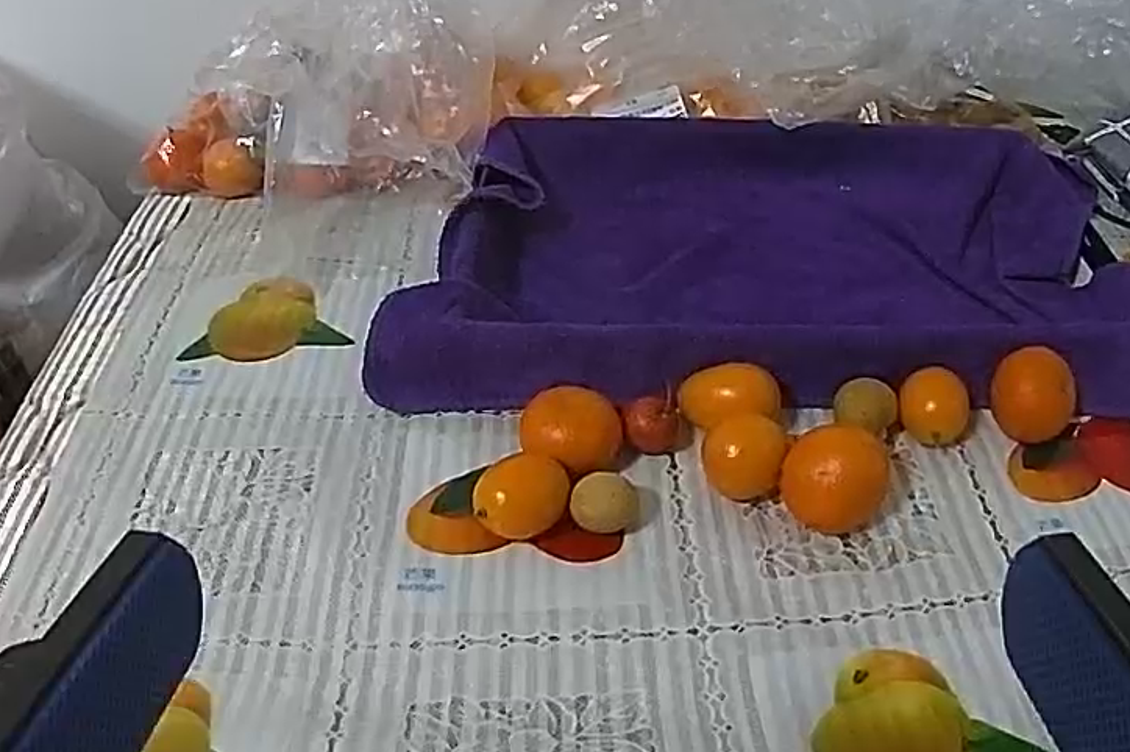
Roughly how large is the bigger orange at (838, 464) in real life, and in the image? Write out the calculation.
Real size: about 4.1 cm
Edges: (821, 533), (848, 425)
Size in the image = sqrt((848 - 821)^2 + (533 - 425)^2) = 111 px
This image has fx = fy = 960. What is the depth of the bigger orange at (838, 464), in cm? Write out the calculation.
Distance from the camera = focal length * real size / size in the image = 960 * 4.1 / 111 = 35.5 cm
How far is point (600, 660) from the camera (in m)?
0.305
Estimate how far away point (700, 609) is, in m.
0.322
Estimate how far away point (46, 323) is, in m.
0.588
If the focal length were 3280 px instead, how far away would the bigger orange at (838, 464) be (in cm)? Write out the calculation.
Distance from the camera = focal length * real size / size in the image = 3280 * 4.1 / 111 = 121.2 cm
